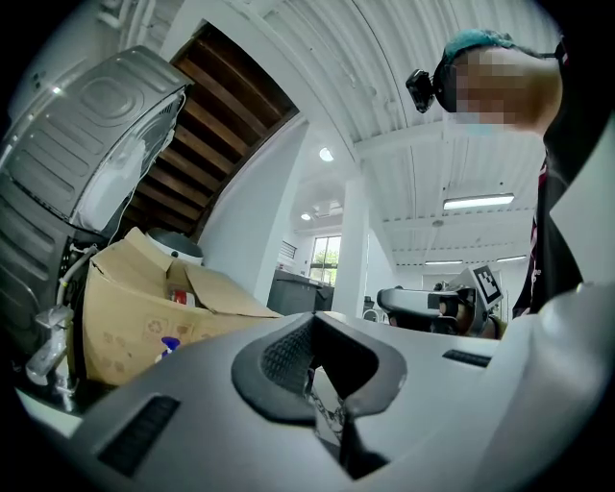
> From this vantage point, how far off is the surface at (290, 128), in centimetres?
145.5 cm
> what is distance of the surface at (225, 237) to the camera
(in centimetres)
115.2 cm
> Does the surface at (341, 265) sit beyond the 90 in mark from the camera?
Nope
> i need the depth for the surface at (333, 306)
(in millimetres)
1273 mm
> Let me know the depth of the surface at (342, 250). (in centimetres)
145.8 cm
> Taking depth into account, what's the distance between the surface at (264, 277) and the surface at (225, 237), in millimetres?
695 mm
